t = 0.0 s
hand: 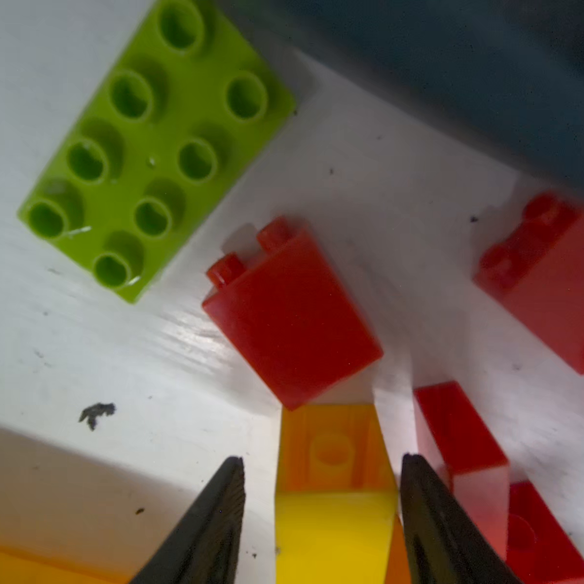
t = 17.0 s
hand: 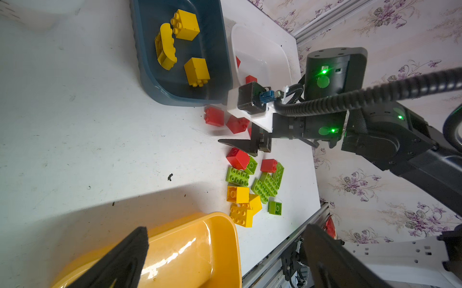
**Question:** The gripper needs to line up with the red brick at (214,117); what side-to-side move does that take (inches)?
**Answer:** left: 1

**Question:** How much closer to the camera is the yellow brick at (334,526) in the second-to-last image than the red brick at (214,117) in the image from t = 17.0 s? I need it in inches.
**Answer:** 10

